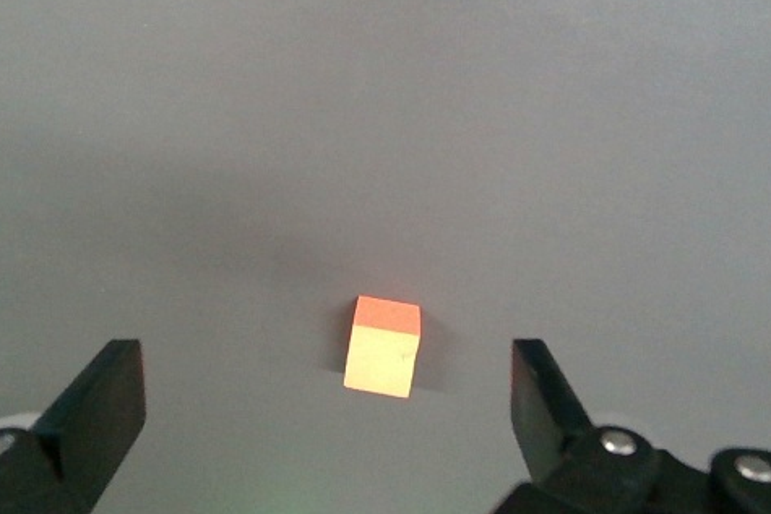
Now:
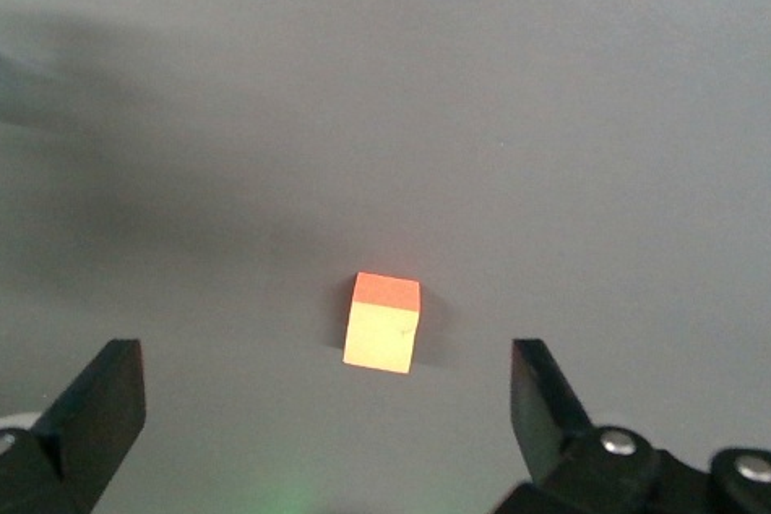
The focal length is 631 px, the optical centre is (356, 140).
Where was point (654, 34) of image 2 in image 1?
[651, 63]
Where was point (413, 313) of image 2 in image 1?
[413, 337]
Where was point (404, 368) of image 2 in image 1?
[405, 393]
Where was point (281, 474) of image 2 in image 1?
[279, 500]
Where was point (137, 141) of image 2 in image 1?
[141, 163]
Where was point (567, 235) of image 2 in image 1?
[566, 260]
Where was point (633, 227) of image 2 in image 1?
[632, 253]
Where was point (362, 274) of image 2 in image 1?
[363, 298]
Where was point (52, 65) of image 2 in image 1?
[59, 88]
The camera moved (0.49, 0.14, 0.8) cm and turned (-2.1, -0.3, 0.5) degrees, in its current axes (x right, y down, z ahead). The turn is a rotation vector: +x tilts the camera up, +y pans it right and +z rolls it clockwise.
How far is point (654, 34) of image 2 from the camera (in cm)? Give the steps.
In image 1: (651, 63)
Lens distortion: small
Corrected for the turn = (651, 63) rotated by (2.1, 0.3, -0.5) degrees = (656, 37)
Parallax in y = 37 − 34 = 3 px, too small to triangulate
Depth ≈ 53.9 cm
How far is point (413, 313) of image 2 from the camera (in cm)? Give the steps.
In image 1: (413, 337)
Lens distortion: small
Corrected for the turn = (413, 337) rotated by (2.1, 0.3, -0.5) degrees = (417, 311)
Parallax in x = 417 − 413 = 4 px, too small to triangulate
Depth ≈ 55.4 cm
